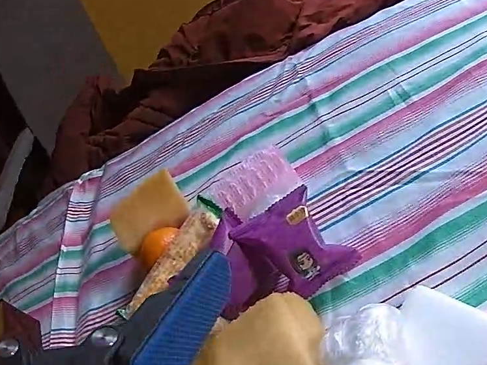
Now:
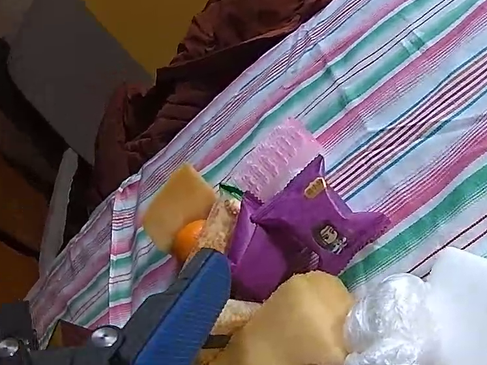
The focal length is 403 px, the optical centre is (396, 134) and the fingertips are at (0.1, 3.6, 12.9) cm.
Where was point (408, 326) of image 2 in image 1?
[388, 350]
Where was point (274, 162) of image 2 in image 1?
[252, 184]
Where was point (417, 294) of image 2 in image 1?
[396, 323]
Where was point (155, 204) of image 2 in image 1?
[126, 204]
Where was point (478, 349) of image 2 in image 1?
out of view
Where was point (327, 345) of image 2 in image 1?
[303, 361]
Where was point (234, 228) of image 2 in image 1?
[208, 241]
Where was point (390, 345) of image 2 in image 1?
out of view
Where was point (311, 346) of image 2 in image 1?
[286, 361]
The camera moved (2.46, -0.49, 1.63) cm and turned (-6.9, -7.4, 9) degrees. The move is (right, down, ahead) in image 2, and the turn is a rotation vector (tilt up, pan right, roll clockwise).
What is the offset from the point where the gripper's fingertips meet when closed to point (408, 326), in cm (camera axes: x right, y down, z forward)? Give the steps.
Match in image 1: (388, 350)
Lens distortion: noticeable, but triangulation still works here
Without the rotation = (388, 350) rotated by (6.9, 7.4, -9) degrees = (468, 288)
Parallax in x = 468 - 408 = 60 px
Pixels from centre = 468 - 396 = 72 px
Depth = (focal length · move right - pixels from centre · move ahead) / parallax = (403 · 2.46 - 72 · 1.63) / 60 = (991.38 - 117.36) / 60 = 874.02 / 60 = 14.6 cm
Right of the camera ≈ 0.5 cm
Down from the camera ≈ 7.6 cm
Offset = (right, down, depth) - fingertips = (0.5, 7.6, 14.6) - (0.1, 3.6, 12.9) = (0.4, 4.0, 1.7) cm
Between the fingers? no
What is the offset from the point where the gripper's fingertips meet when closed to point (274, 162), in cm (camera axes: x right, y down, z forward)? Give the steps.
Match in image 1: (252, 184)
Lens distortion: small
Without the rotation = (252, 184) rotated by (6.9, 7.4, -9) degrees = (315, 151)
Parallax in x = 315 - 274 = 41 px
Pixels from centre = 315 - 396 = -81 px
Depth = (focal length · move right - pixels from centre · move ahead) / parallax = (403 · 2.46 - (-81) · 1.63) / 41 = (991.38 - (-132.03)) / 41 = 1123.41 / 41 = 27.4 cm
Right of the camera ≈ -8.6 cm
Down from the camera ≈ 2.0 cm
Offset = (right, down, depth) - fingertips = (-8.6, 2.0, 27.4) - (0.1, 3.6, 12.9) = (-8.7, -1.6, 14.5) cm
Between the fingers? no
